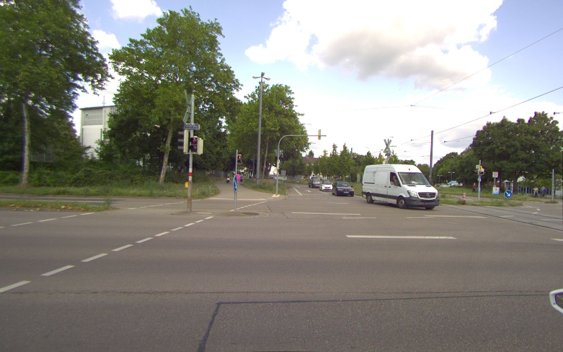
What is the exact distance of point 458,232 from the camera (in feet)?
27.0

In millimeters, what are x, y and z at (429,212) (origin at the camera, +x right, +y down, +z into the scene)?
(6652, 1500, 13176)

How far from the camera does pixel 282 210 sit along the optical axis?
11998 mm

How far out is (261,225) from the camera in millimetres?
8400

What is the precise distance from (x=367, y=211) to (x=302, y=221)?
475 centimetres

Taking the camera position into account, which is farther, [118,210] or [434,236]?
[118,210]

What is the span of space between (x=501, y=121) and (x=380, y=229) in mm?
51138

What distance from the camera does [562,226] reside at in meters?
10.4

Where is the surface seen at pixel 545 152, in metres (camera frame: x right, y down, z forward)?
(38.41, -3.54, 42.39)

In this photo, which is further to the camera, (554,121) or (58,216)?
(554,121)

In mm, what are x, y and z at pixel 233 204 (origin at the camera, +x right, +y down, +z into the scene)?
(-2406, 1213, 13779)

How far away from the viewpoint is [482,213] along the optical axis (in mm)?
14107

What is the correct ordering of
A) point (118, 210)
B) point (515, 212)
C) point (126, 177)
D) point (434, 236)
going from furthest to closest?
point (126, 177) > point (515, 212) > point (118, 210) > point (434, 236)

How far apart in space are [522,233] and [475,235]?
1.77 m

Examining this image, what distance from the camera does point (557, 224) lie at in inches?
433

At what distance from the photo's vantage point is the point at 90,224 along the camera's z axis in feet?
25.3

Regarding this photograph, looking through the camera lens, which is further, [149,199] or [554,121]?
[554,121]

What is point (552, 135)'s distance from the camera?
4428cm

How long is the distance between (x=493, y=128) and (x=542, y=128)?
8206 mm

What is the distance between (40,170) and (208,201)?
55.2 feet

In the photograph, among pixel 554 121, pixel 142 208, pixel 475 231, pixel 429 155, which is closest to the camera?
pixel 475 231

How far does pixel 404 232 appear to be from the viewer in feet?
26.1

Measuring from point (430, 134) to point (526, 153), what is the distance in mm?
16225
